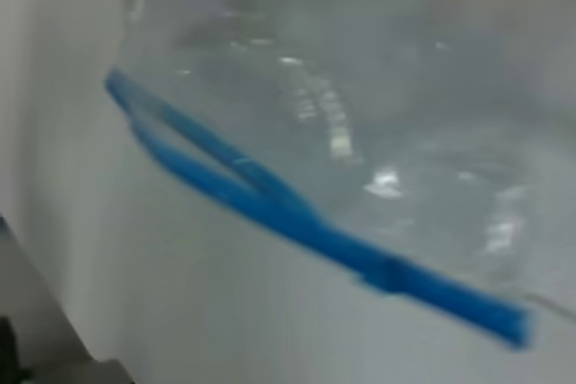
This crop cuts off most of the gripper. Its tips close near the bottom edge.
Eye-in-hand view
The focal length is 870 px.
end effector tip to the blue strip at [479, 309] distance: 15.8 centimeters
